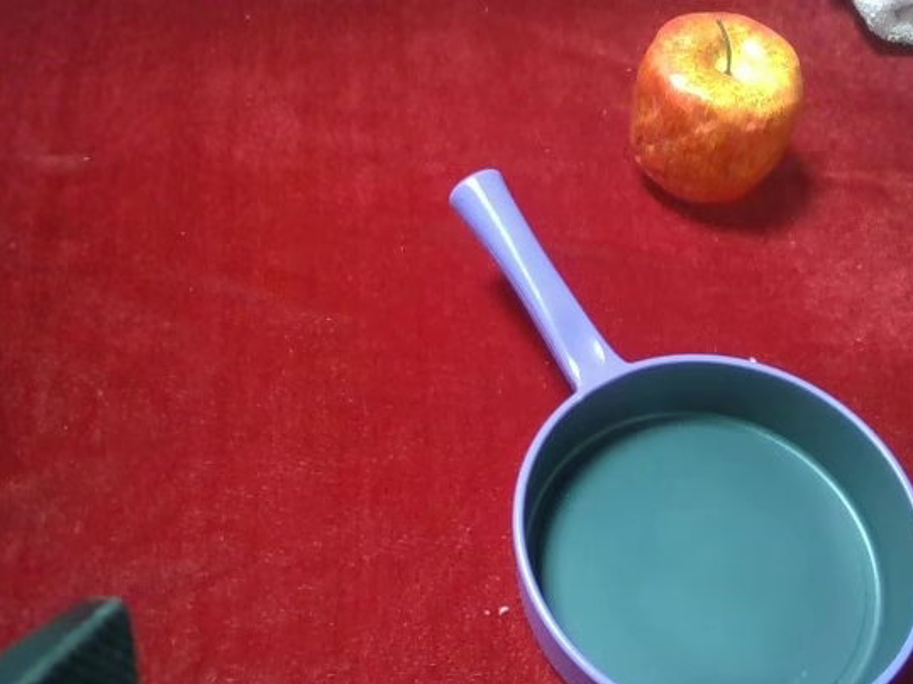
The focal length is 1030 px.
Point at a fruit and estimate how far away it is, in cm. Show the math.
Location: (717, 92)
Edges: (636, 81), (792, 133)
Apparent size = sqrt((792 - 636)^2 + (133 - 81)^2) = 164 px
Actual size: about 7.1 cm
Distance = focal length * actual size / apparent size = 1030 * 7.1 / 164 = 44.6 cm
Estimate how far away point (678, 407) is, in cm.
42.1
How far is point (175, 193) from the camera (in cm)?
48.2
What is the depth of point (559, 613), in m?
0.379
